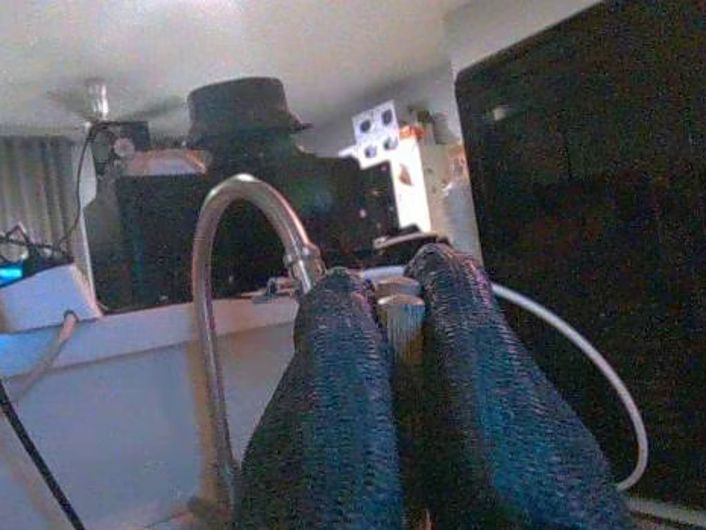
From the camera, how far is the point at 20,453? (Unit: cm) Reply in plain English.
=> Seen from the camera, the point at 20,453 lies at a depth of 48.9cm.
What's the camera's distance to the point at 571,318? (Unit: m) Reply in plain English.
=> Looking through the camera, the point at 571,318 is about 0.583m away.
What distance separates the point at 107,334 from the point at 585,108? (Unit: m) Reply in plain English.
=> The estimated distance from the point at 585,108 to the point at 107,334 is 0.455m.
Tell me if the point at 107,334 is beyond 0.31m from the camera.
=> Yes.
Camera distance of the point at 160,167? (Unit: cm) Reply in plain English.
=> The camera sees the point at 160,167 at a depth of 68.1cm.
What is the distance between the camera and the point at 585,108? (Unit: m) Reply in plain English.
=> Along the camera's viewing axis, the point at 585,108 is 0.537m out.
